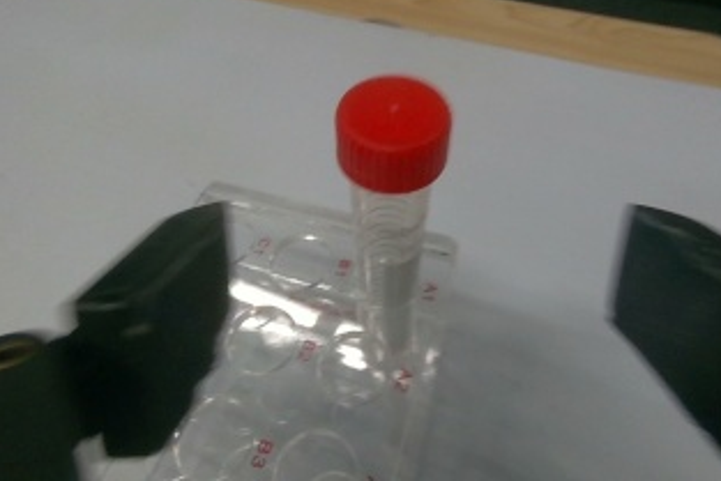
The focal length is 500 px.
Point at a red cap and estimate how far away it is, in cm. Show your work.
Location: (392, 113)
Edge pixels: (393, 77), (393, 192)
Size in the image = 192 - 77 = 115 px
Physical size ~ 2.1 cm
Depth = focal length * physical size / size in the image = 500 * 2.1 / 115 = 9.1 cm
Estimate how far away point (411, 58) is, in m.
0.314
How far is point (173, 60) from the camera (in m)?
0.322
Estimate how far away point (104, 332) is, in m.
0.060
